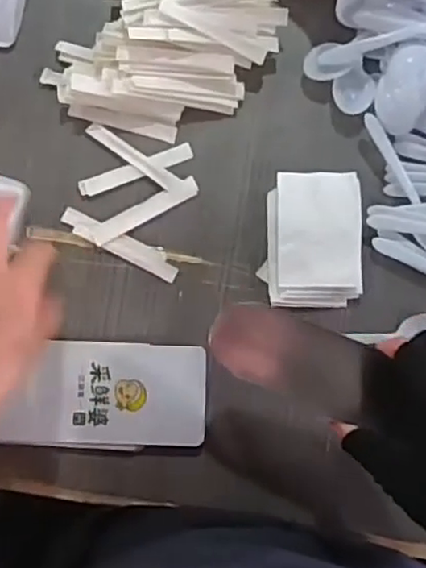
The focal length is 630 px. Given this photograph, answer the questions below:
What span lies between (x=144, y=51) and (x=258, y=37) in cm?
9.3

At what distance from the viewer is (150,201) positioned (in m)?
0.52

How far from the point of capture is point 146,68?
508 millimetres

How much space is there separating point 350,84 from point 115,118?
19.7 cm

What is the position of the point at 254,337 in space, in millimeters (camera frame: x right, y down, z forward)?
(34, 43, 514)

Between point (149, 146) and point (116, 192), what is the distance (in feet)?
0.16

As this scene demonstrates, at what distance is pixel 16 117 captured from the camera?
52.6 cm

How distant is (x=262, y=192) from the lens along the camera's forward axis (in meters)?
0.53

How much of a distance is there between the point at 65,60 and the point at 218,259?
210 mm

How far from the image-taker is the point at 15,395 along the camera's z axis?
48.9 centimetres

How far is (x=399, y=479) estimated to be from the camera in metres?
0.40

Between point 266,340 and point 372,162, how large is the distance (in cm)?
17.3

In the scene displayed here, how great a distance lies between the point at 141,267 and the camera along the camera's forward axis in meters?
0.51

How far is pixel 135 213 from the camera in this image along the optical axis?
0.52 m

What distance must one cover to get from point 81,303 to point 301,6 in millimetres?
305

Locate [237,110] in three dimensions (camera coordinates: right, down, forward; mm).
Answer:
(20, -144, 531)

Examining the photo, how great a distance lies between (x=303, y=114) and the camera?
0.53 meters

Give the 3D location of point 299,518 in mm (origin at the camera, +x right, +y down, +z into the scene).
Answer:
(69, 188, 502)
